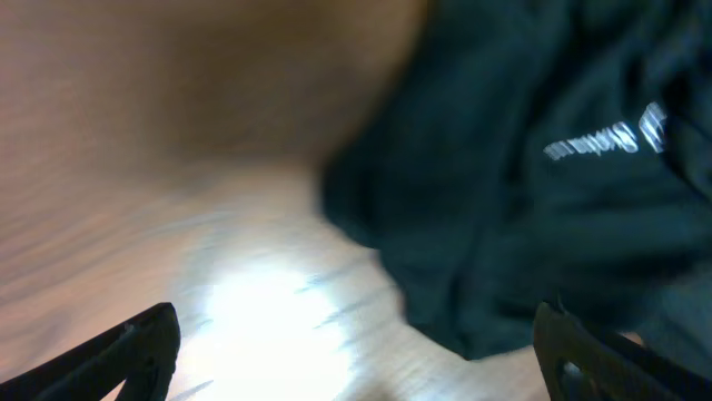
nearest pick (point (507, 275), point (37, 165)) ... Point (37, 165).
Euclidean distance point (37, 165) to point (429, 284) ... 0.197 m.
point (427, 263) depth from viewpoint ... 0.195 m.
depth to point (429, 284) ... 0.196 m.
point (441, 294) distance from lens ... 0.198 m.
